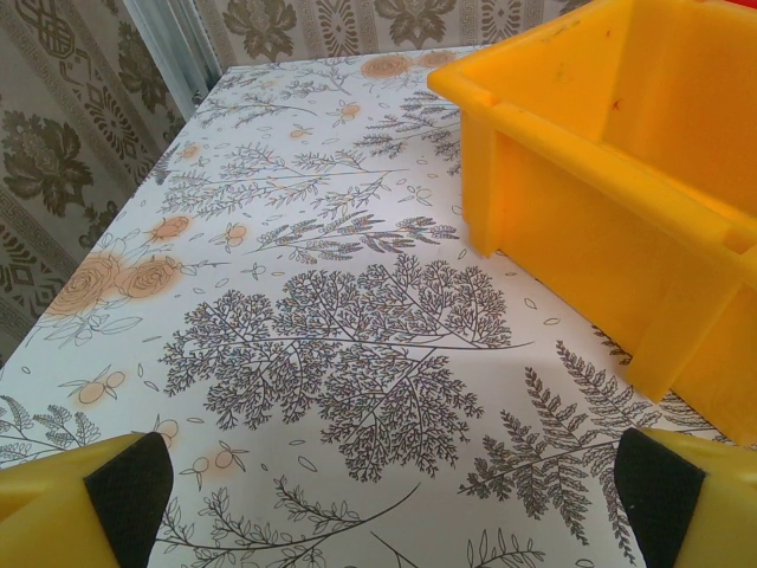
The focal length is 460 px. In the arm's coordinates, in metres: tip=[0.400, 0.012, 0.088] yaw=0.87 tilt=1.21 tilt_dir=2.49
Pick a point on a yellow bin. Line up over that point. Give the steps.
Yellow bin: pixel (615, 178)
Spot straight below the gripper: (421, 545)
Error right in the image: about 0.065 m
Error up in the image: about 0.068 m
Image right, in the arm's axes = (cos(yaw), sin(yaw)) = (cos(0.87), sin(0.87)) = (0.645, 0.764)
Image up, in the arm's axes = (-sin(yaw), cos(yaw)) = (-0.764, 0.645)
Move = error right * image right + error up * image up = 0.065 * (0.645, 0.764) + 0.068 * (-0.764, 0.645) = (-0.010, 0.094) m
Target = tip + move = (0.400, 0.012) + (-0.010, 0.094) = (0.390, 0.106) m
Distance to move = sqrt((-0.010)^2 + 0.094^2) = 0.095 m
Lined up before the move (within 0.02 m)? 0.095 >= 0.02, so no
